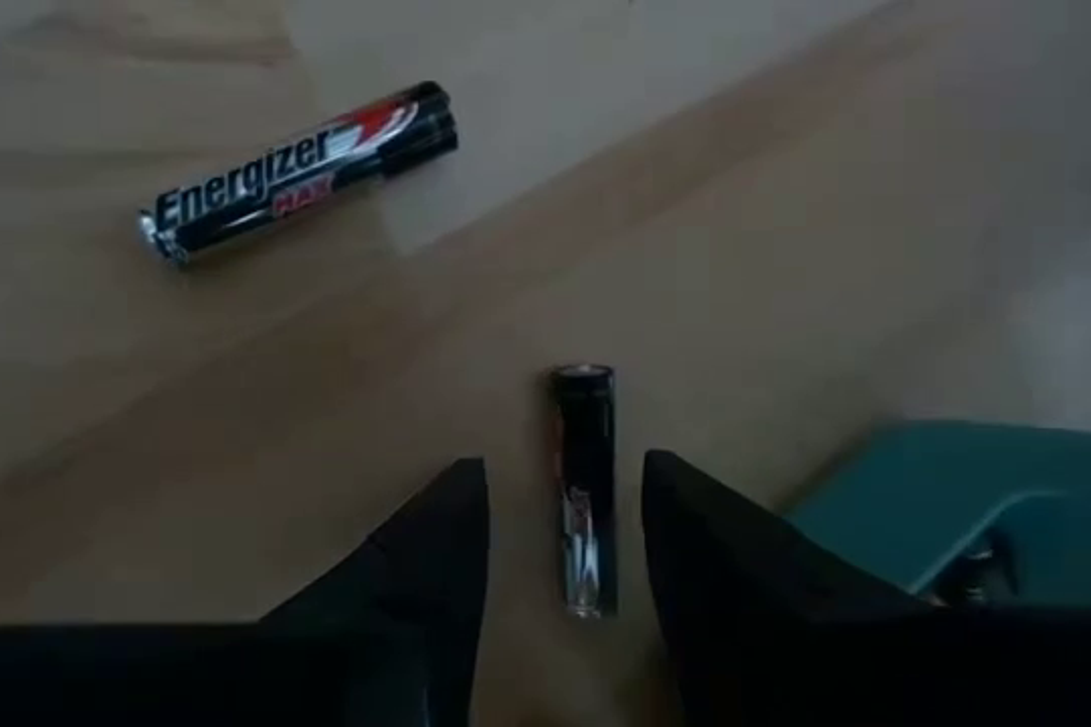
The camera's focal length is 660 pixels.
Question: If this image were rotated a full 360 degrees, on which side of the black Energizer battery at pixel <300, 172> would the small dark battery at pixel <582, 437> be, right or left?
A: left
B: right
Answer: B: right

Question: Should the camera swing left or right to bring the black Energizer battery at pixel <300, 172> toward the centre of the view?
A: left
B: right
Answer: A: left

